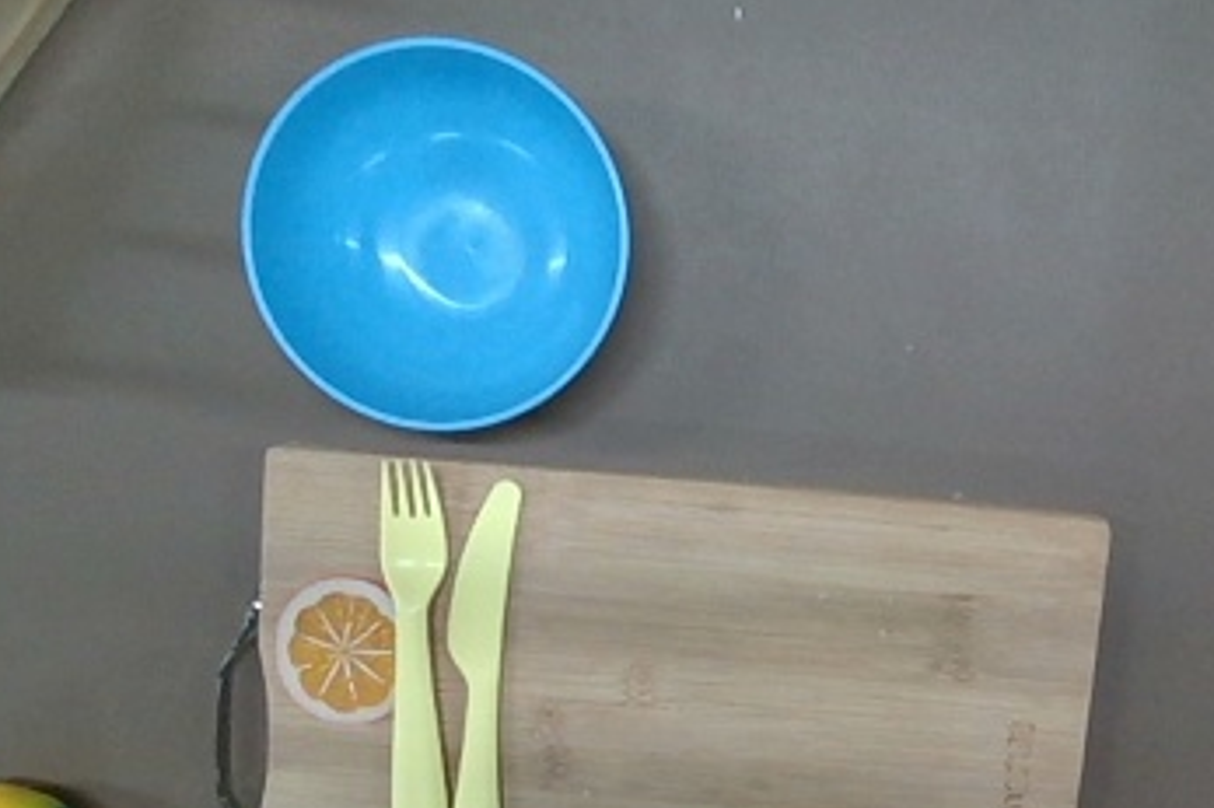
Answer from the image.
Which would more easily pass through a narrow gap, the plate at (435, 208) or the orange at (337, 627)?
the orange
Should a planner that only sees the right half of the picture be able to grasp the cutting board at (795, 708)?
yes
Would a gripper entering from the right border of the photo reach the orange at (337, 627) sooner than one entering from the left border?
no
